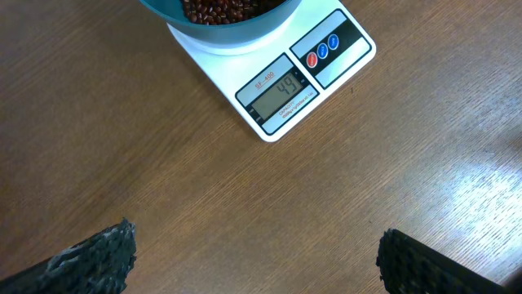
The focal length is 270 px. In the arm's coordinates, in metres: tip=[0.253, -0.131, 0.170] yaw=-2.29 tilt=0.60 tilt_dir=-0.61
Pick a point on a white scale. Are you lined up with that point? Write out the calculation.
White scale: pixel (276, 73)
Where the gripper would land if lowered vertically: (273, 204)
Offset right in the image ~ 0.002 m
Offset up in the image ~ 0.131 m
Image right, in the arm's axes = (cos(yaw), sin(yaw)) = (cos(-2.29), sin(-2.29)) = (-0.659, -0.752)
Image up, in the arm's axes = (-sin(yaw), cos(yaw)) = (0.752, -0.659)
Move = offset right * image right + offset up * image up = 0.002 * (-0.659, -0.752) + 0.131 * (0.752, -0.659) = (0.097, -0.088) m
Target = tip + move = (0.253, -0.131) + (0.097, -0.088) = (0.350, -0.219) m
Length of the move = sqrt(0.097**2 + (-0.088)**2) = 0.131 m
Lined up (within 0.02 m)? 0.131 >= 0.02, so no
